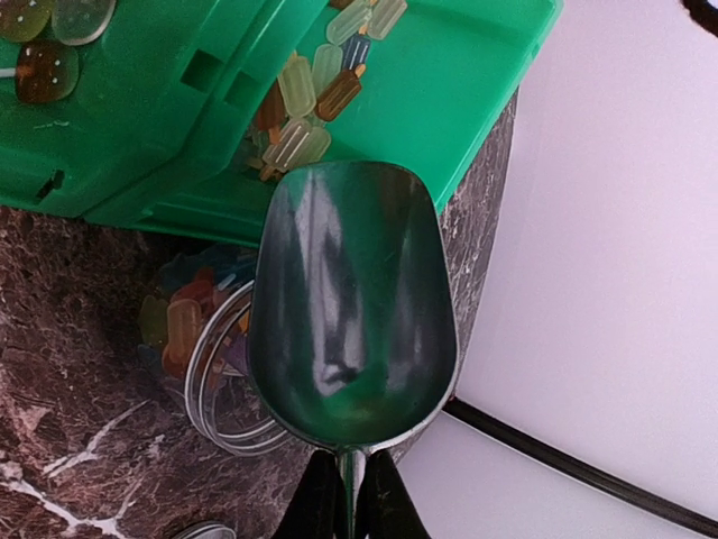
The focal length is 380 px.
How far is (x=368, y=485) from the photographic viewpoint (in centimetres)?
7.3

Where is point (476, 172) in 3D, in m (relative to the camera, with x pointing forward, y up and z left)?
(0.414, 0.112, -0.146)

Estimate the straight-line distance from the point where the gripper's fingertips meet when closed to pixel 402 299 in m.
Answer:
0.048

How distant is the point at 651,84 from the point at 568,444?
2.242 feet

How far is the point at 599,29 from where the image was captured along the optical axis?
14.18 inches

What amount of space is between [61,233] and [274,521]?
0.359m

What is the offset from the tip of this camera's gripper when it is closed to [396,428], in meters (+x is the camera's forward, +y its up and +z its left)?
(-0.001, 0.011, -0.012)

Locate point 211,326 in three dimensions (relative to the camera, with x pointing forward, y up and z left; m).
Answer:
(0.124, -0.019, 0.047)

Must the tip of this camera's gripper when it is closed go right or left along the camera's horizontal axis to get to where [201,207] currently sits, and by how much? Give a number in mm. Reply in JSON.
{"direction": "left", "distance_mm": 52}

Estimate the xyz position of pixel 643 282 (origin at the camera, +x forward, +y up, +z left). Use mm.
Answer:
(457, -18, -439)

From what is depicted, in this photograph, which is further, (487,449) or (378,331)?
(487,449)

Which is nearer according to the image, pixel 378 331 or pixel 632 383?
pixel 378 331

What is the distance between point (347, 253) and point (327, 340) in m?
0.026

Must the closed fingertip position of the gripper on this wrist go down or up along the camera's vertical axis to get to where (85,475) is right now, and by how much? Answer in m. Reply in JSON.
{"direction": "down", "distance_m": 0.056}

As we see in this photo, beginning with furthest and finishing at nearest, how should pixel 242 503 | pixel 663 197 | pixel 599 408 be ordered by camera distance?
pixel 599 408, pixel 663 197, pixel 242 503

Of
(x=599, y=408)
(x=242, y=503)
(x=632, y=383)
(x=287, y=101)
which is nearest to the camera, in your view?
(x=287, y=101)

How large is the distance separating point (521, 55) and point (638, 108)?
405 mm

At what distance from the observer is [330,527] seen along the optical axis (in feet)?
0.198

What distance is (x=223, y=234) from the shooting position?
0.484 feet

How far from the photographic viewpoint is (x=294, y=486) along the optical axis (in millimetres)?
343

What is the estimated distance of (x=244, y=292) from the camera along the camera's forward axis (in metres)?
0.135

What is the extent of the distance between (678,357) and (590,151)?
1.177 feet

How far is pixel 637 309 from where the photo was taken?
1.561 ft

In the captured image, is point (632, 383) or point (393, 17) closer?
point (393, 17)

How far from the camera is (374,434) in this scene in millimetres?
91

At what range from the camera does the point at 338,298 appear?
108 mm

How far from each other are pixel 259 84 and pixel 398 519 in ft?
0.293
